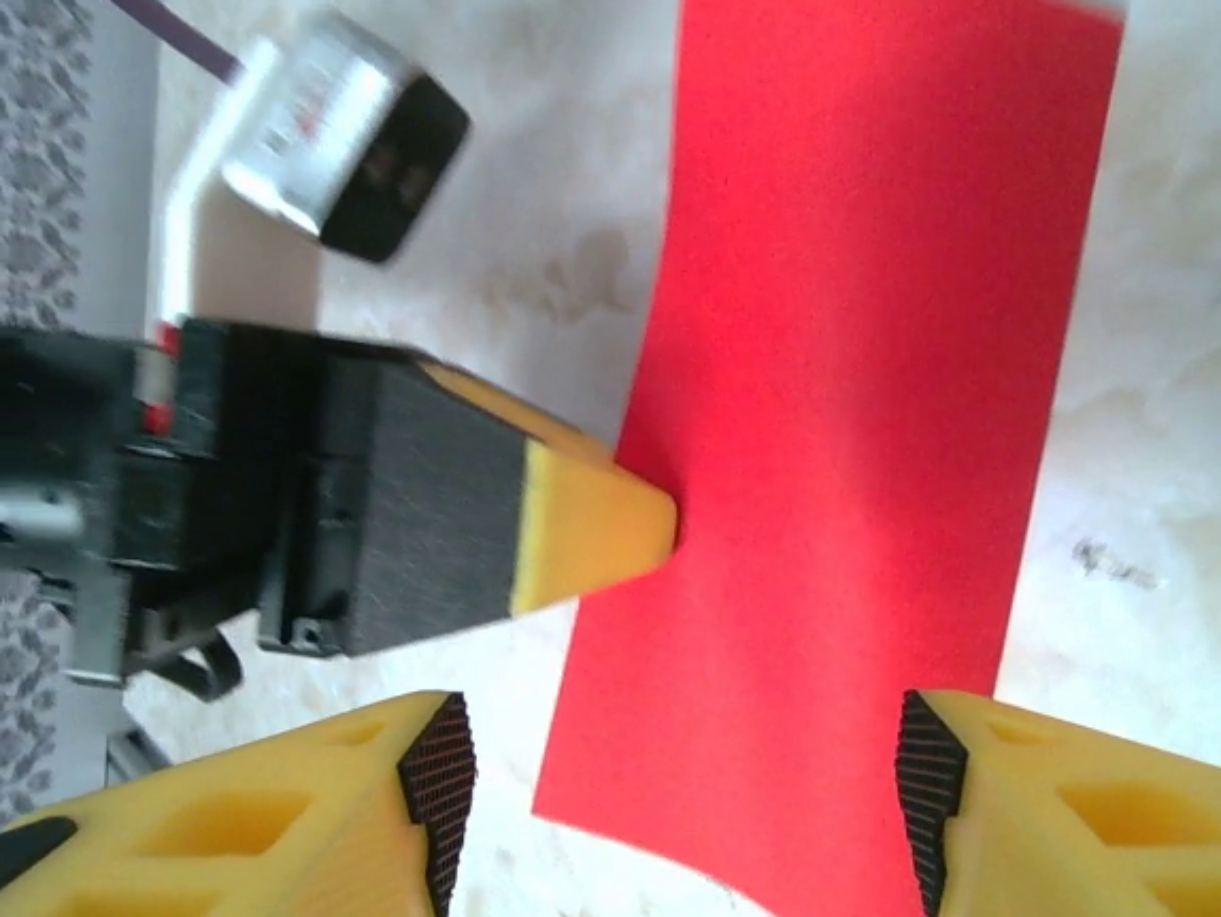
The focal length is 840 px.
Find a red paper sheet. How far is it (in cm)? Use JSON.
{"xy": [890, 124], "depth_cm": 16.5}
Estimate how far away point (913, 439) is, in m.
0.165
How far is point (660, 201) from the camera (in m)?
0.232
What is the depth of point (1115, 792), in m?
0.070
